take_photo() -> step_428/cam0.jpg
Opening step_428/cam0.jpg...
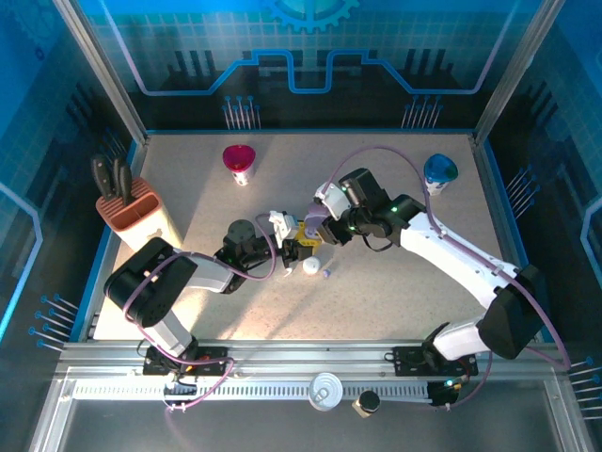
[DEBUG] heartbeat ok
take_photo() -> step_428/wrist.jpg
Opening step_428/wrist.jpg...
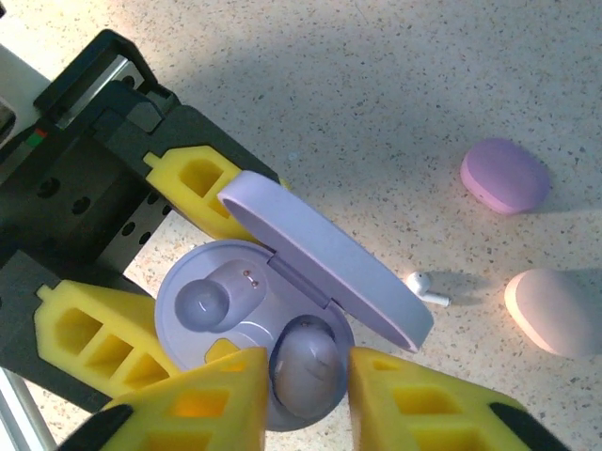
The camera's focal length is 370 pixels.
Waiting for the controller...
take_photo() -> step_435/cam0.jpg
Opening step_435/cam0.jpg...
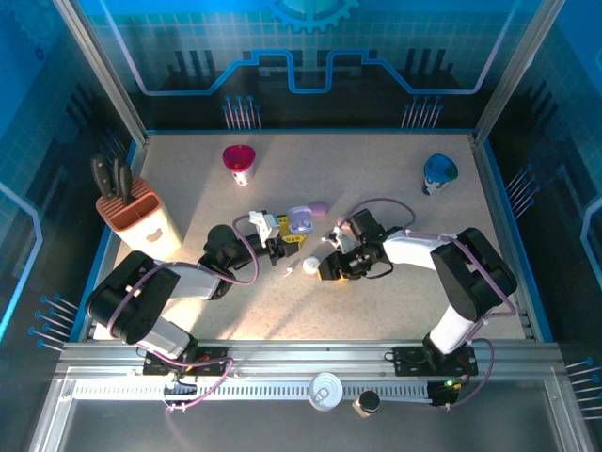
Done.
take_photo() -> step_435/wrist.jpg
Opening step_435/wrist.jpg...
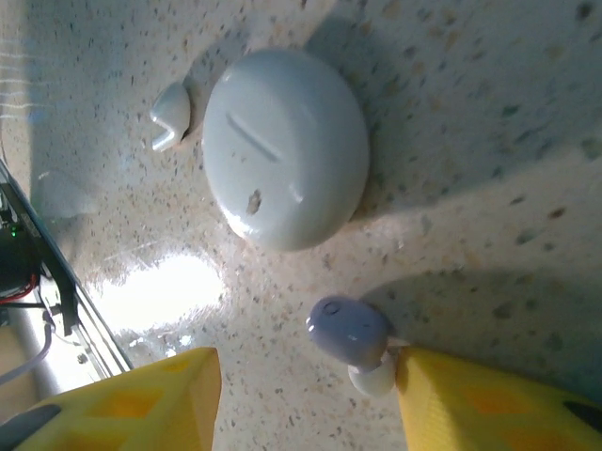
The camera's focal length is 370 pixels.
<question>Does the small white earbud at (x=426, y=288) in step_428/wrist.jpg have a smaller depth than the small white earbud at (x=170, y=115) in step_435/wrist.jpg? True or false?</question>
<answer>False.</answer>
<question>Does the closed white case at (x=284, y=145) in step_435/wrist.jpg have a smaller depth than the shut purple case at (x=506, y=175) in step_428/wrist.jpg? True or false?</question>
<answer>True.</answer>
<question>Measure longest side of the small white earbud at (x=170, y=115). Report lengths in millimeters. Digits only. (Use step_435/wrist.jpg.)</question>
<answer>24</answer>
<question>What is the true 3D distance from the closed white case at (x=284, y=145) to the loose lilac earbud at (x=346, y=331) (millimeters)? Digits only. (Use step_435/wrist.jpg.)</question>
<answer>46</answer>
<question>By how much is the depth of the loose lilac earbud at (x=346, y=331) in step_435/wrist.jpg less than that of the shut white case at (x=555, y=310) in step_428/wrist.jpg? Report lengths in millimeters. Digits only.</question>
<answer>139</answer>
